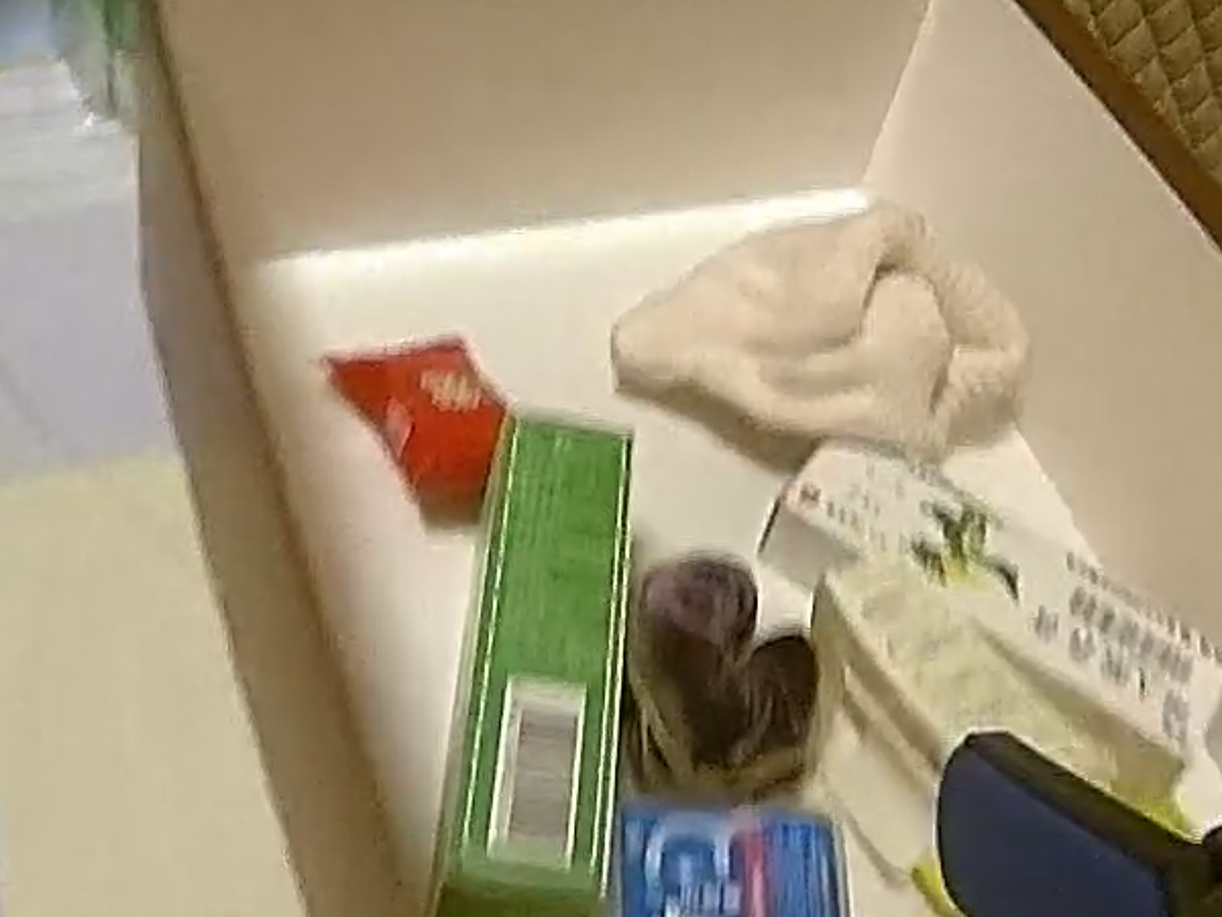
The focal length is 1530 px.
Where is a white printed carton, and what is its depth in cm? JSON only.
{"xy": [1017, 596], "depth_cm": 36.5}
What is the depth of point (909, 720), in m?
0.333
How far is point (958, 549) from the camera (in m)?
0.374
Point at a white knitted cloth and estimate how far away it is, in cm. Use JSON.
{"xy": [823, 331], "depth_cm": 38.6}
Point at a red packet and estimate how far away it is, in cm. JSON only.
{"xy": [416, 402], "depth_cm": 39.1}
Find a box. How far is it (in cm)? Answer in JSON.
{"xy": [1163, 164], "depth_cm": 36.4}
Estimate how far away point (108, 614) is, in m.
0.368
